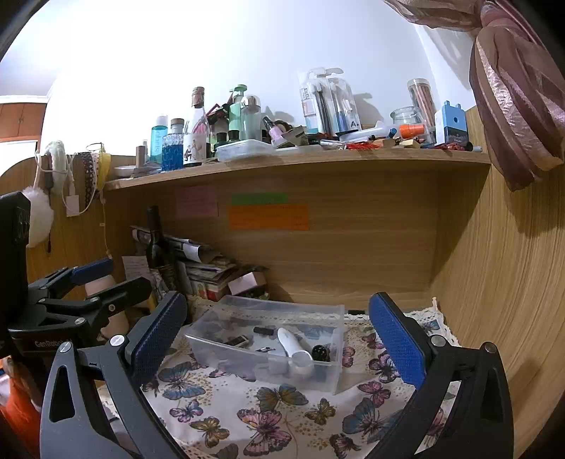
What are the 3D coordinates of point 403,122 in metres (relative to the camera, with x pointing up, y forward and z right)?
(0.199, 0.303, 0.225)

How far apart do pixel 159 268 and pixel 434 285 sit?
2.060ft

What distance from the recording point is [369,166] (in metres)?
0.31

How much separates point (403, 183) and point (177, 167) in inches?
18.73

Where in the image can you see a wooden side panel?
[501,282]

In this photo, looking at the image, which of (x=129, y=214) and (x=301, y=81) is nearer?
(x=301, y=81)

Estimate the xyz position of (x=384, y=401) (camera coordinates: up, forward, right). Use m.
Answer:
(-0.247, 0.223, 0.159)

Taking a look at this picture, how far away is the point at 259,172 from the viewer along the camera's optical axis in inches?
13.97

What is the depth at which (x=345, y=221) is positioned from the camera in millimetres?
480

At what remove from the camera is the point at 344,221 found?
481 millimetres

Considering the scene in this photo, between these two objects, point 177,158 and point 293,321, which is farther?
point 293,321

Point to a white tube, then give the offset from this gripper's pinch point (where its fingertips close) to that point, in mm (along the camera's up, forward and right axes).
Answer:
(290, 344), offset (-159, 223, 22)

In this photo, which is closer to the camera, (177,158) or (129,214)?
(177,158)

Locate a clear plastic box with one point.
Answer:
[226, 355]

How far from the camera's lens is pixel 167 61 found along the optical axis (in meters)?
0.53

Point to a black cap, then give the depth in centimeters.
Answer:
(320,351), 33.2 centimeters

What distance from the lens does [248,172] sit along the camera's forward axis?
34.7 centimetres

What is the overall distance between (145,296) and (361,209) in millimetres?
448

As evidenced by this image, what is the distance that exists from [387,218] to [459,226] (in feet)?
0.57

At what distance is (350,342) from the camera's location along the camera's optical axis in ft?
1.24

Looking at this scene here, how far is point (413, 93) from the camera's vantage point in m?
0.32
